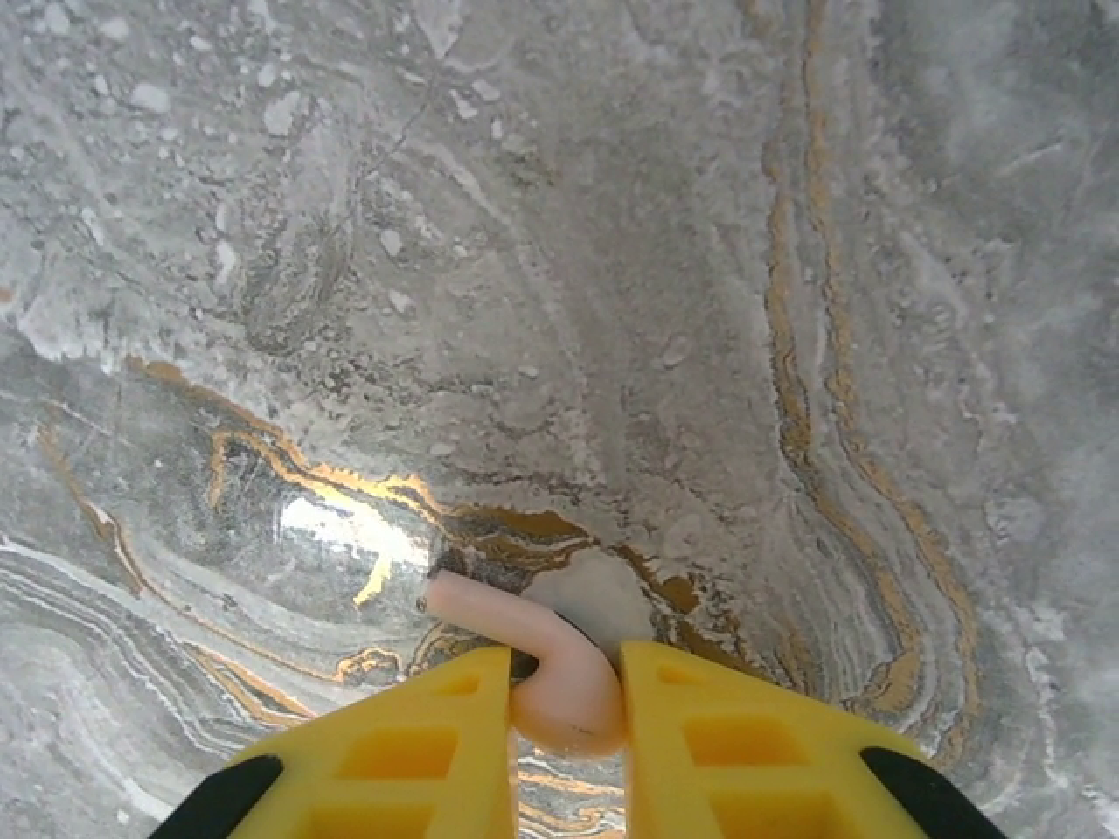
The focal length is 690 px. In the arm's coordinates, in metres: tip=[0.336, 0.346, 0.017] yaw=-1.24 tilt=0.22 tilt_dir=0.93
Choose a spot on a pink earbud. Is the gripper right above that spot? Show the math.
Pink earbud: at (546, 661)
Spot straight below the gripper: (569, 678)
Error right in the image ~ -0.003 m
Error up in the image ~ 0.004 m
Image right, in the arm's axes = (cos(yaw), sin(yaw)) = (cos(-1.24), sin(-1.24)) = (0.325, -0.946)
Image up, in the arm's axes = (-sin(yaw), cos(yaw)) = (0.946, 0.325)
Move = error right * image right + error up * image up = -0.003 * (0.325, -0.946) + 0.004 * (0.946, 0.325) = (0.003, 0.004) m
Goal = tip + move = (0.336, 0.346) + (0.003, 0.004) = (0.339, 0.350) m
Distance to move = sqrt(0.003**2 + 0.004**2) = 0.005 m
Lined up (within 0.02 m)? 0.005 < 0.02, so yes
